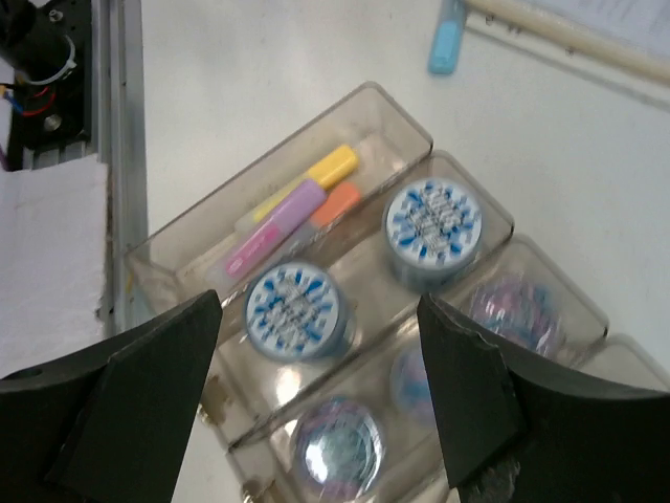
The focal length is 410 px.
**Splitting the image with a vertical line between the yellow highlighter at pixel (x=336, y=167) and the blue highlighter at pixel (x=445, y=51), is the blue highlighter at pixel (x=445, y=51) in the left or right part?**
Right

**Facing the lens head-on, would the blue highlighter at pixel (x=445, y=51) be off to your left or right?**
Left

